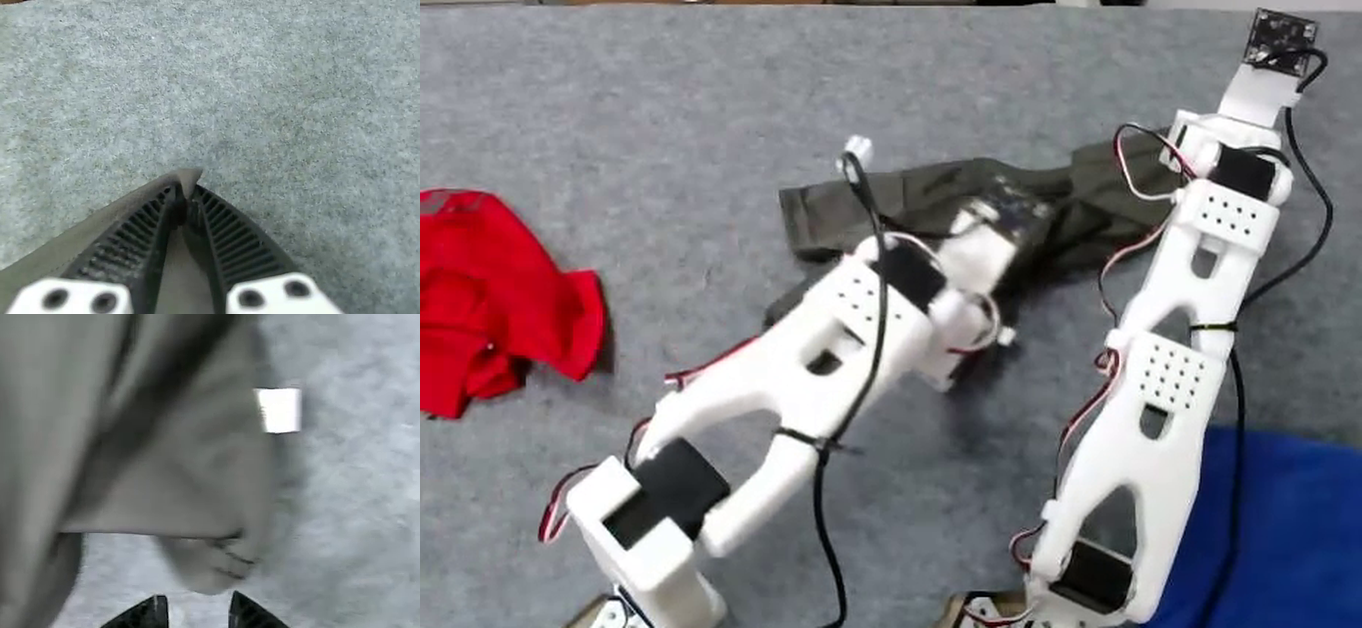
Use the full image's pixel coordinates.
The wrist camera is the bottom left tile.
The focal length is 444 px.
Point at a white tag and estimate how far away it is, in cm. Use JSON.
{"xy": [278, 411], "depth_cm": 16.2}
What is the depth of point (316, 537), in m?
0.171
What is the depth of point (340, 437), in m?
0.163
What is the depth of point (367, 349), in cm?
15.7
